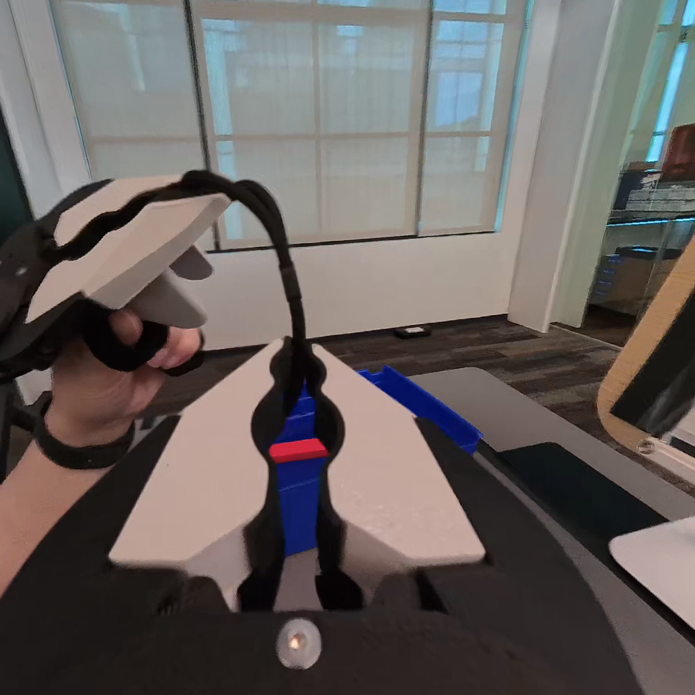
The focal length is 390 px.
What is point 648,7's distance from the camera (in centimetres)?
283.2

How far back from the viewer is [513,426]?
64.1 cm

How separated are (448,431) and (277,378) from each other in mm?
407

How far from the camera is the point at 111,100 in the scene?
2.27m

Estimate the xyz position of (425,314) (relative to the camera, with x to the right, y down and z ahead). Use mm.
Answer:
(617, -244, 3414)

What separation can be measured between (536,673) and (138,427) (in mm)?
689

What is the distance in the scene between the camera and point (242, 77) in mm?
2484

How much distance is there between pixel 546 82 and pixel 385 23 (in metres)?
1.26

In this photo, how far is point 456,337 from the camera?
10.715 ft

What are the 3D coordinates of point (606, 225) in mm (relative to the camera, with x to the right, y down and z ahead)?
(1877, -874, 3211)

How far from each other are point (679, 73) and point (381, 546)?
189.05 inches

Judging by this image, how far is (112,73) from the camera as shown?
2233mm

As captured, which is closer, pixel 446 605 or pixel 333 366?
pixel 446 605

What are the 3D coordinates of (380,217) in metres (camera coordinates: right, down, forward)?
(0.212, -0.956, 3.070)

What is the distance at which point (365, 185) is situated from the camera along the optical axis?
2959 mm

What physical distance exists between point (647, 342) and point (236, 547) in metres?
0.45

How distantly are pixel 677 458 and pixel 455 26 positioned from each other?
11.057 ft

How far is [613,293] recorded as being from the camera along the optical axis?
11.389 feet

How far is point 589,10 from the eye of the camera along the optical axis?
2.81 meters
